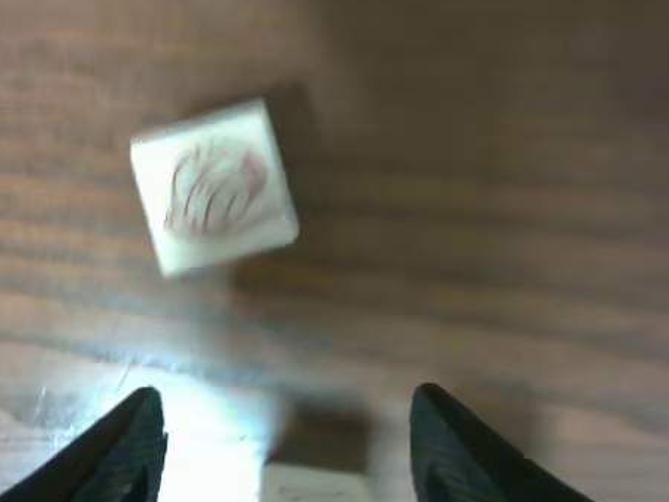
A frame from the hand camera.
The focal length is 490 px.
> Compute the depth of the reddish drawing located at <214, 188> in camera coordinates. Give it in mm.
102 mm.
> how much farther is the point at <535, 304> compared to the point at <262, 203>
Give it in mm.
39 mm.
